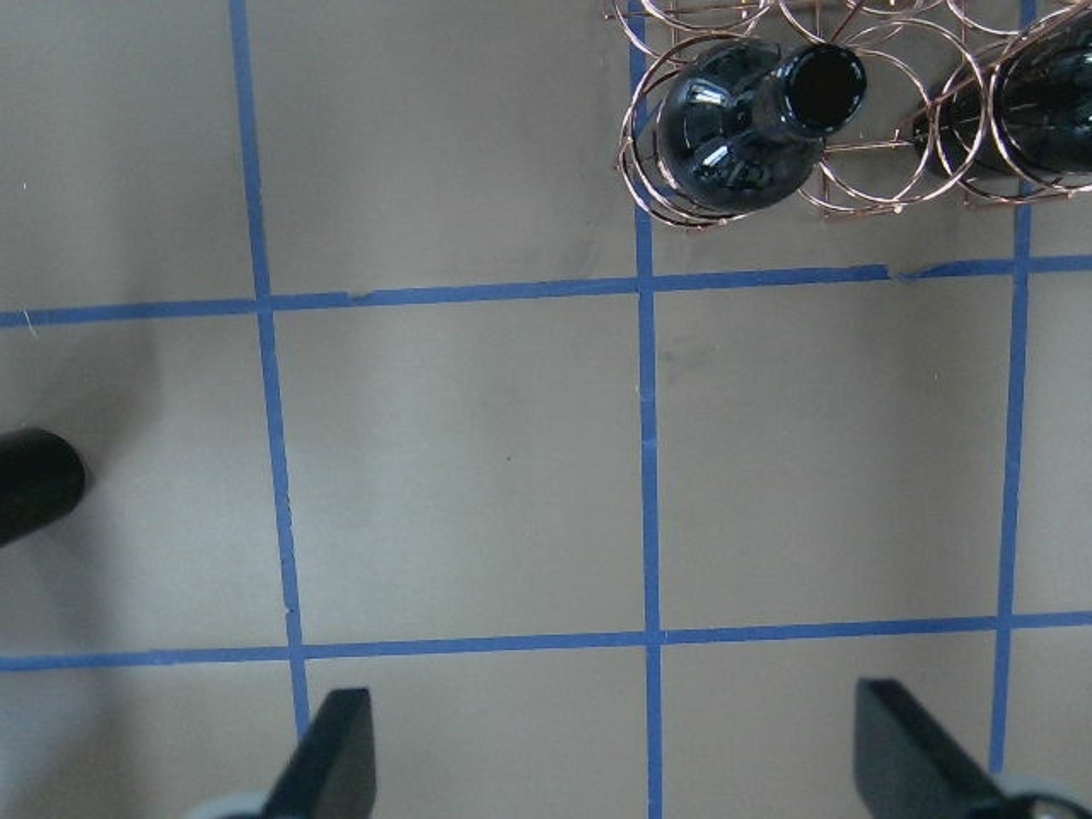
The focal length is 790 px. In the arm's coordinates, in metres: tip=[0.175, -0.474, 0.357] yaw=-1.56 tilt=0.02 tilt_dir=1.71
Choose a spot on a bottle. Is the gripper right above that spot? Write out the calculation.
Bottle: pixel (748, 118)
Going straight down, the gripper lands at: (582, 446)
Gap right in the image: about 0.060 m
Gap up in the image: about 0.151 m
Image right, in the arm's axes = (cos(yaw), sin(yaw)) = (cos(-1.56), sin(-1.56)) = (0.011, -1.000)
Image up, in the arm's axes = (-sin(yaw), cos(yaw)) = (1.000, 0.011)
Move = gap right * image right + gap up * image up = 0.060 * (0.011, -1.000) + 0.151 * (1.000, 0.011) = (0.152, -0.058) m
Target = tip + move = (0.175, -0.474) + (0.152, -0.058) = (0.327, -0.532) m
Distance to move = sqrt(0.152^2 + (-0.058)^2) = 0.163 m
Lined up (within 0.02 m)? 0.163 >= 0.02, so no
